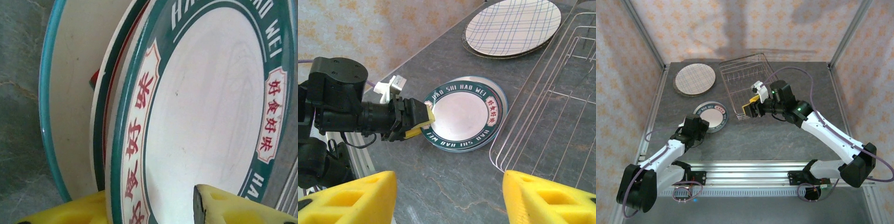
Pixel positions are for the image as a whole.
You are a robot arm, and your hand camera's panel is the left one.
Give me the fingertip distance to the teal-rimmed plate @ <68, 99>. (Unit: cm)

Approximately 5.4 cm.

